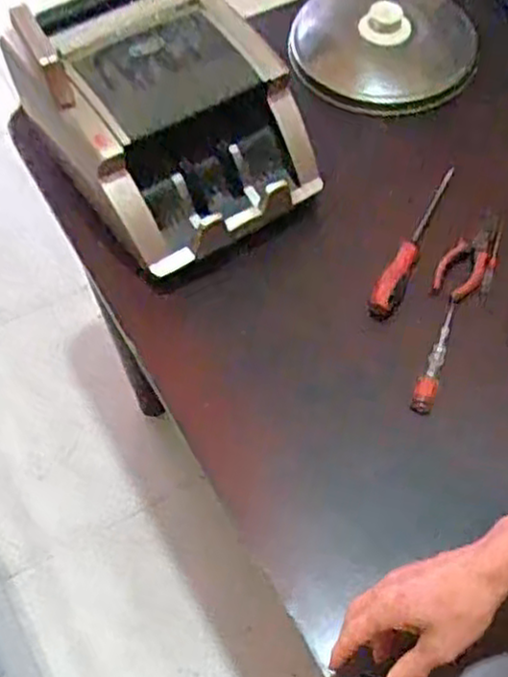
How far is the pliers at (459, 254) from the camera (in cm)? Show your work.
Edge pixels: (486, 221), (462, 300)
Actual size across the view ≈ 9.7 cm
Size in the image = √((486 - 462)² + (300 - 221)²) = 83 px
Focal length ≈ 750 px
Distance = focal length × actual size / size in the image = 750 × 9.7 / 83 = 87.7 cm
